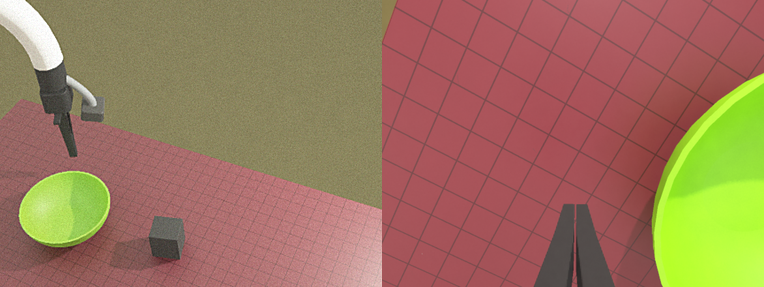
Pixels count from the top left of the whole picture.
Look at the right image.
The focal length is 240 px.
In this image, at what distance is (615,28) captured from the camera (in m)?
0.142

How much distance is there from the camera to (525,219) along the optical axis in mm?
167

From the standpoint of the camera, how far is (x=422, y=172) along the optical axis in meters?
0.160

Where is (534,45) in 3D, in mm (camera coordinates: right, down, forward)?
(-23, -58, 144)

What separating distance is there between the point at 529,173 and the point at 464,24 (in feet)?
0.319

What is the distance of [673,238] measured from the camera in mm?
148

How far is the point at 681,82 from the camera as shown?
14.8 centimetres

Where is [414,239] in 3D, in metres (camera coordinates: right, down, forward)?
(-0.112, 0.068, 0.170)

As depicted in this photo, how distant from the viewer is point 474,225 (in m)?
0.168

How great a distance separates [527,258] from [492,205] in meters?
0.048

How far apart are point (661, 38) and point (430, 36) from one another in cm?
13.5

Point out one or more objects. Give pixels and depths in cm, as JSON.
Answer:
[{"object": "bowl", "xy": [725, 202], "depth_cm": 16.0}]

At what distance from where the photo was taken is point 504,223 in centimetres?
16.8

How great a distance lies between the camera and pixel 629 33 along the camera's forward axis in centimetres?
14.3
